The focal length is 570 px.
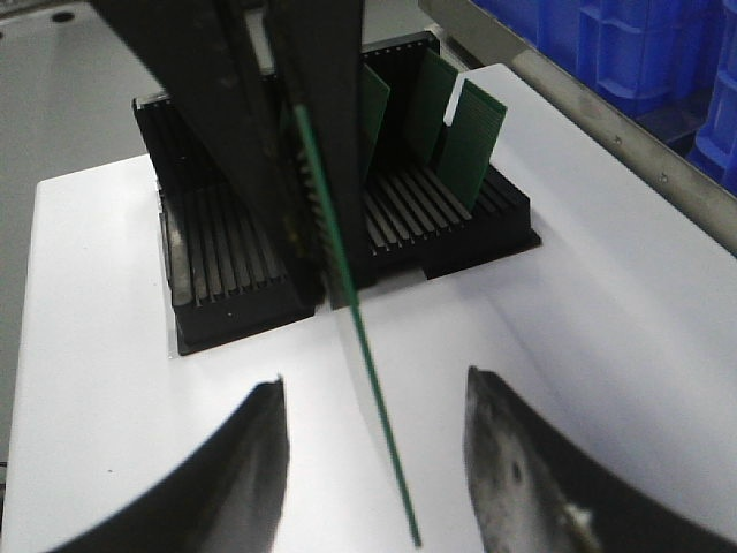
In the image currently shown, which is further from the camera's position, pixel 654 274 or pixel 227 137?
pixel 654 274

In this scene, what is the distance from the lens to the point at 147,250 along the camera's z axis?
45.4 cm

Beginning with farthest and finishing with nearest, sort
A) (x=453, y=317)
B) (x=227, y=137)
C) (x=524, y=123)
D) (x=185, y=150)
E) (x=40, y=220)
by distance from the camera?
(x=524, y=123) > (x=40, y=220) > (x=185, y=150) > (x=453, y=317) > (x=227, y=137)

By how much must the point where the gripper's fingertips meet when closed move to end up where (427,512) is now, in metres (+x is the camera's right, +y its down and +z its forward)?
(0.029, 0.096, 0.178)

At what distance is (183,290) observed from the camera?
14.60 inches

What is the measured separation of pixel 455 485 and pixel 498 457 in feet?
0.76

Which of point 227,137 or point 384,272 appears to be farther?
point 384,272

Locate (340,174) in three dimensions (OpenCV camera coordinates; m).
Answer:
(-0.005, -0.018, 0.113)

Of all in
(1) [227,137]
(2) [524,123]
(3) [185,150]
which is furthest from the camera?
(2) [524,123]

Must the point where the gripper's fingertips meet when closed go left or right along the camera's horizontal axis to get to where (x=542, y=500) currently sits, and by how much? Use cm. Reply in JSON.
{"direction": "right", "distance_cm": 1.9}

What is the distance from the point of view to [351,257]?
0.12 m

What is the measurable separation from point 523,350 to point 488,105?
163mm

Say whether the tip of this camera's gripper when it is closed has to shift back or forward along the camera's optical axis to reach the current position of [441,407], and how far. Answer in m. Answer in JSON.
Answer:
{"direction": "forward", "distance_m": 0.220}

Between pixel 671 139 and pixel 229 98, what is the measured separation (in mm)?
426

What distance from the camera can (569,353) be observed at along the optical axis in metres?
0.36

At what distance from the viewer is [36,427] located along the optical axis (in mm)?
347

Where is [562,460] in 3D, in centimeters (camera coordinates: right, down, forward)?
(2.8, 2.7, 8.0)

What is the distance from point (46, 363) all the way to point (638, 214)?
438 millimetres

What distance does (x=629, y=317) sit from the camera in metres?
0.37

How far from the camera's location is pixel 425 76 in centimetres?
46.6

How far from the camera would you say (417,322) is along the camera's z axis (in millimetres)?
382

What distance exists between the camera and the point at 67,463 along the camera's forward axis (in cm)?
32.9

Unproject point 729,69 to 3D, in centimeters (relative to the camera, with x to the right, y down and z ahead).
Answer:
(23.1, -12.3, 36.3)

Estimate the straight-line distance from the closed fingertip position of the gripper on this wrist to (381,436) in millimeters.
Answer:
221

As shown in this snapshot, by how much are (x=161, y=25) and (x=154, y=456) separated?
28.7 centimetres

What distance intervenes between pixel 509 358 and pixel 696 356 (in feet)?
0.36

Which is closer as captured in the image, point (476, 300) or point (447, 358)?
point (447, 358)
